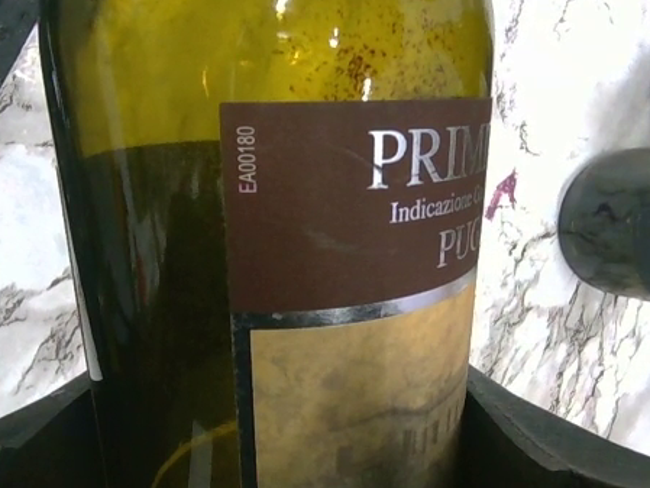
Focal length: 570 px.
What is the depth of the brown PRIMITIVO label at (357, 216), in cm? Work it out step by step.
Real size ≈ 2.6 cm
Endpoints: (355, 102), (359, 303)
Size in pixels = √((359 - 355)² + (303 - 102)²) = 201 px
Distance from the camera = focal length × real size / size in pixels = 570 × 2.6 / 201 = 7.4 cm
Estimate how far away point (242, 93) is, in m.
0.07
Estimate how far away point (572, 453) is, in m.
0.08
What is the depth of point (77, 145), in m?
0.08
